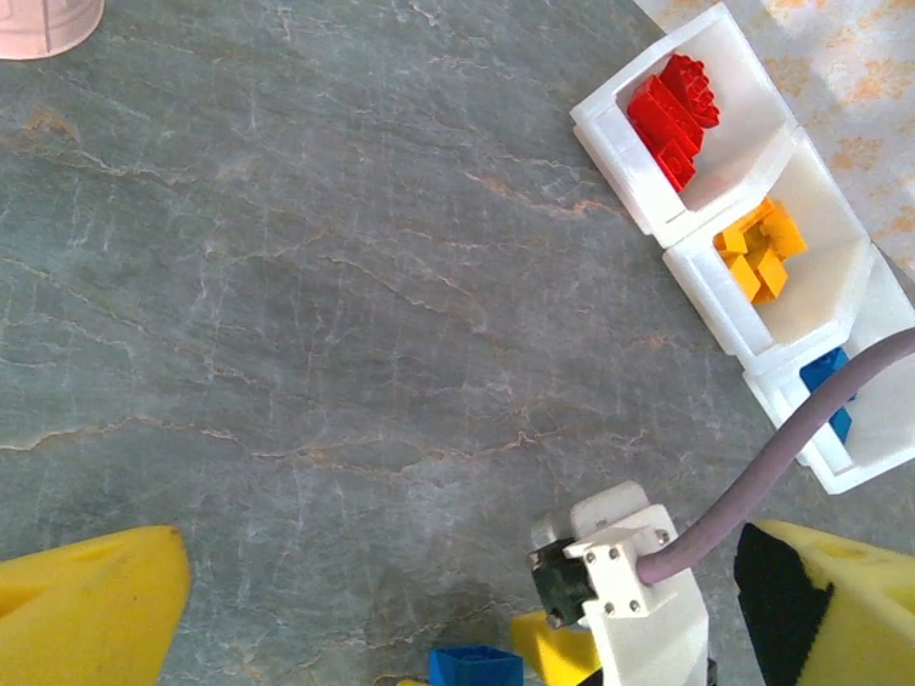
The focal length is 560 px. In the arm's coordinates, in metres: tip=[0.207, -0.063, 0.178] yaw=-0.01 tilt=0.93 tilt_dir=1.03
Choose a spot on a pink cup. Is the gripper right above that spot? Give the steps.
Pink cup: at (36, 27)
Going straight down, the gripper lands at: (229, 538)
Gap right in the picture ≈ -0.100 m
Gap up in the picture ≈ 0.199 m
Picture right, in the arm's axes = (cos(yaw), sin(yaw)) = (cos(-0.01), sin(-0.01)) = (1.000, -0.010)
Picture up, in the arm's axes = (-sin(yaw), cos(yaw)) = (0.010, 1.000)
Move = gap right × picture right + gap up × picture up = -0.100 × (1.000, -0.010) + 0.199 × (0.010, 1.000) = (-0.098, 0.200) m
Target = tip + move = (0.207, -0.063) + (-0.098, 0.200) = (0.109, 0.137) m
Distance to move = √((-0.098)² + 0.200²) = 0.223 m
Lined up (within 0.02 m)? 0.223 ≥ 0.02, so no
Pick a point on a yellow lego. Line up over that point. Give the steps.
Yellow lego: at (564, 656)
Going straight down, the gripper lands at: (229, 538)
Gap right in the picture ≈ 0.141 m
Gap up in the picture ≈ -0.054 m
Picture right, in the arm's axes = (cos(yaw), sin(yaw)) = (cos(-0.01), sin(-0.01)) = (1.000, -0.010)
Picture up, in the arm's axes = (-sin(yaw), cos(yaw)) = (0.010, 1.000)
Move = gap right × picture right + gap up × picture up = 0.141 × (1.000, -0.010) + (-0.054) × (0.010, 1.000) = (0.140, -0.055) m
Target = tip + move = (0.207, -0.063) + (0.140, -0.055) = (0.347, -0.118) m
Distance to move = √(0.140² + (-0.055)²) = 0.150 m
Already lined up (within 0.02 m)? 0.150 ≥ 0.02, so no
